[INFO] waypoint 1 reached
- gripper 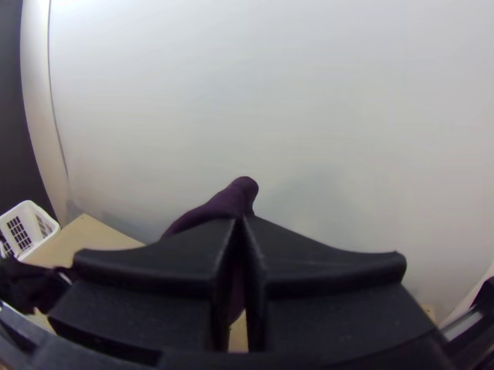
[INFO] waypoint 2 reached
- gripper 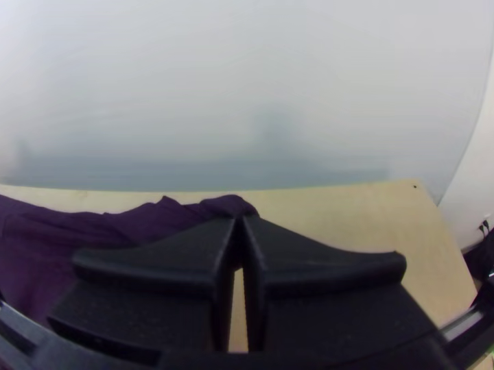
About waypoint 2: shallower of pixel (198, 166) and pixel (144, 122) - Pixel (144, 122).
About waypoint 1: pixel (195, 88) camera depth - 522 mm.
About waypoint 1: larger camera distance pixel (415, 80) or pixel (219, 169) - Pixel (219, 169).
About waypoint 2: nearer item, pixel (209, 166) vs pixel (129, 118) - Pixel (129, 118).
